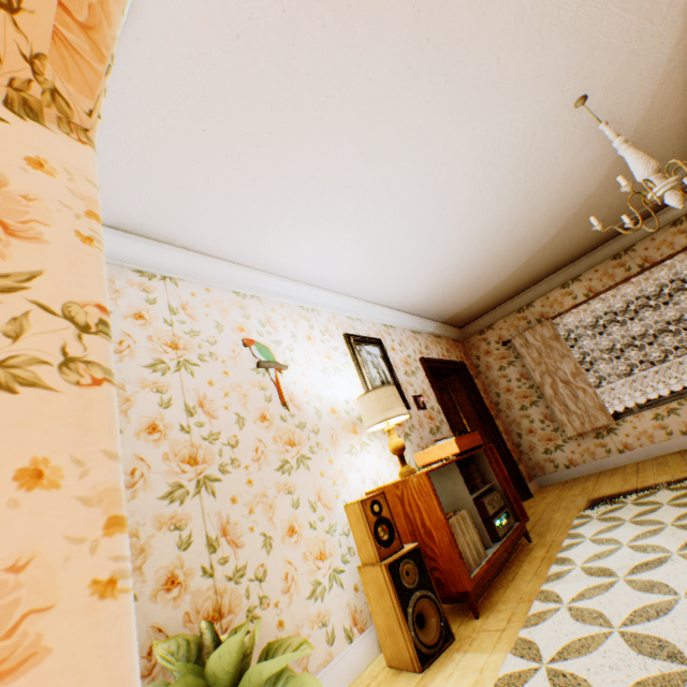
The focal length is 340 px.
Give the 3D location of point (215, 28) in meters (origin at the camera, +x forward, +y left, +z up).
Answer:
(1.67, 0.62, 1.53)

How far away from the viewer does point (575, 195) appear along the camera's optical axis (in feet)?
13.4

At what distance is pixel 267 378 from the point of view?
9.54 feet

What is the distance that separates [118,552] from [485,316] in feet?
22.9

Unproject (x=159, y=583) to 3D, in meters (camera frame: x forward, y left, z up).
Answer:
(1.73, 0.92, -1.21)

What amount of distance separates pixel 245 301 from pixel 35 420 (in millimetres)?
2601

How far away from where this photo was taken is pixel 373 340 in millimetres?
4379

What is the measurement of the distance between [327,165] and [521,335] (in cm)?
519

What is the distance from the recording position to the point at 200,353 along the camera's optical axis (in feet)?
8.41

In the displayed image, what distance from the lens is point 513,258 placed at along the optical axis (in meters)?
5.02

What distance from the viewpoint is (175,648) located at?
4.55 feet

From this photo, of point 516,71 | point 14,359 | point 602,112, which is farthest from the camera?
point 602,112

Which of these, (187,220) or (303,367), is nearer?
(187,220)

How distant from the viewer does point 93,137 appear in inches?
43.8

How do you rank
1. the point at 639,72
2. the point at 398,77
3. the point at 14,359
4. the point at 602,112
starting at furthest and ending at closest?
the point at 602,112 > the point at 639,72 > the point at 398,77 > the point at 14,359

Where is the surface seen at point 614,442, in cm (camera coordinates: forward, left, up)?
(542, -428, -157)

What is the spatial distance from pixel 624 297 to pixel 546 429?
2.50 metres

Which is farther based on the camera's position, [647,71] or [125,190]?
[647,71]

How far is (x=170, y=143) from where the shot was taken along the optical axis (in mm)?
2064

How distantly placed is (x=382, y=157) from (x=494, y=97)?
0.89 m

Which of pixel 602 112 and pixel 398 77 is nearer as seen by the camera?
pixel 398 77

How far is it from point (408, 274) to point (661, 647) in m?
3.71

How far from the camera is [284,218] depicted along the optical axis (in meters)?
2.89
